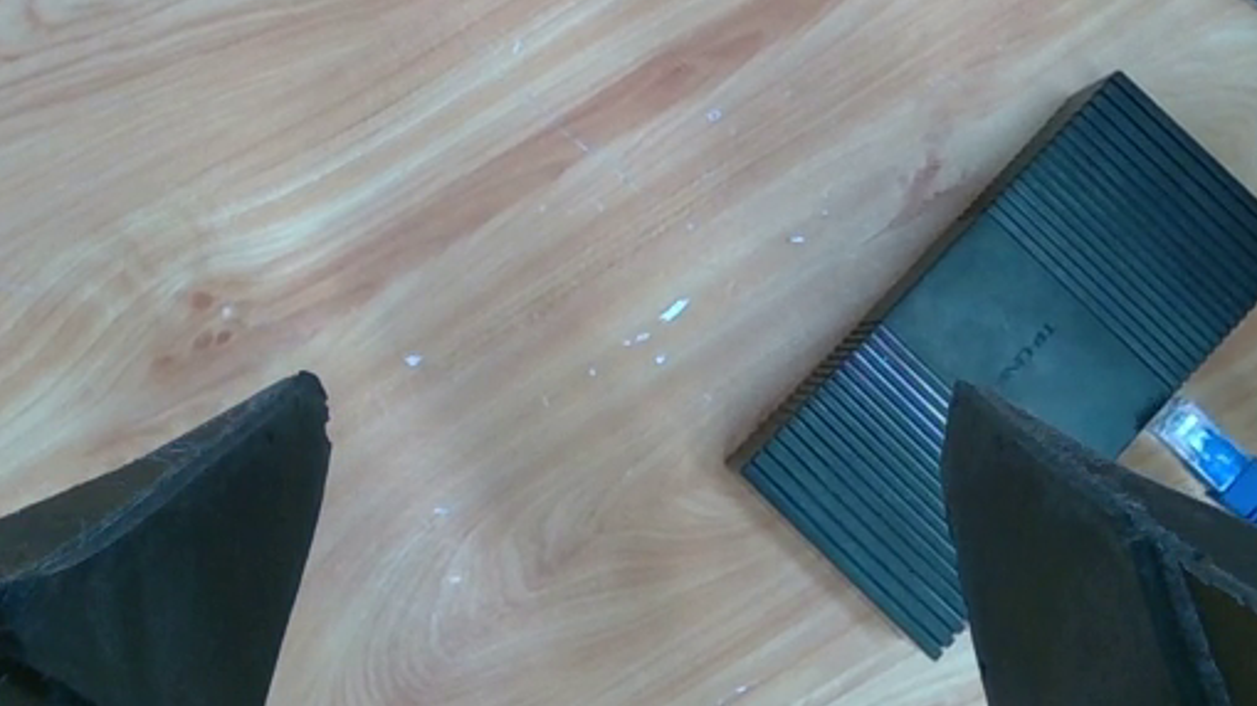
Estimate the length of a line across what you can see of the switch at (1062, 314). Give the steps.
Physical span ≈ 13.8 cm
Edge pixels: (830, 561), (1212, 157)
Span in the image = √((1212 − 830)² + (561 − 157)²) = 556 px
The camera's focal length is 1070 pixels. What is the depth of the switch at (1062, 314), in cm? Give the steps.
Distance = focal length × physical span / span in the image = 1070 × 13.8 / 556 = 26.6 cm
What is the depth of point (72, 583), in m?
0.082
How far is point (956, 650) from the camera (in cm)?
27.8
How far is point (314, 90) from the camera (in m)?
0.288
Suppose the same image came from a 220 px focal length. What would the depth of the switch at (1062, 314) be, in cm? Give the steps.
Distance = focal length × physical span / span in the image = 220 × 13.8 / 556 = 5.5 cm
